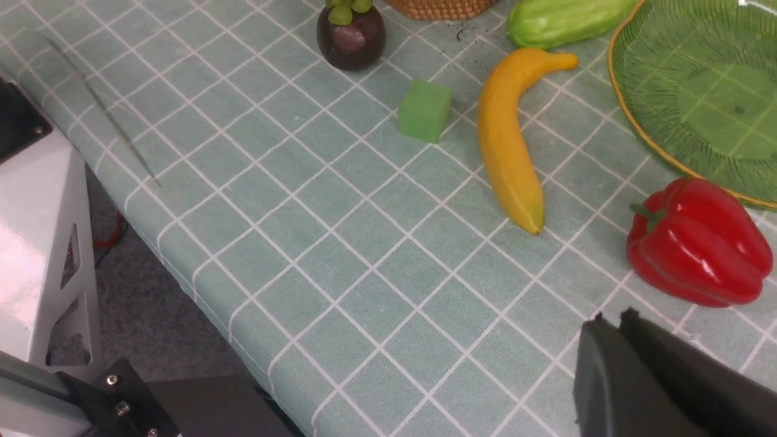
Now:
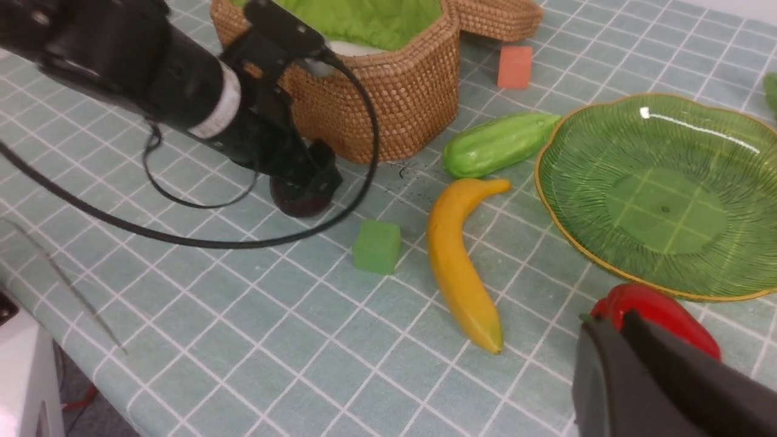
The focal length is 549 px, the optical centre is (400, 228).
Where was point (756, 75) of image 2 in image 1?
out of view
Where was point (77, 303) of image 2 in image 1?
[111, 129]
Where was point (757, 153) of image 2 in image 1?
out of view
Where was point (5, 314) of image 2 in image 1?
[39, 132]
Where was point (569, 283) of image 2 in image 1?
[621, 175]
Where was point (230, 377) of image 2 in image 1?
[263, 222]
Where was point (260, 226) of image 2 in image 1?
[303, 74]
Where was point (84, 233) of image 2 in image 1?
[120, 59]
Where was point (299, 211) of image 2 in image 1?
[345, 62]
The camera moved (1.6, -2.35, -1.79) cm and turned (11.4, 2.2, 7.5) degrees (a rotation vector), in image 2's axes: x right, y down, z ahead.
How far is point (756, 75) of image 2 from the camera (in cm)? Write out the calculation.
Same point in image 1: out of view, so can't triangulate
Depth ≈ 65.2 cm
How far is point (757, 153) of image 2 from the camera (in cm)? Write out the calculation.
Same point in image 1: out of view, so can't triangulate
Depth ≈ 53.3 cm
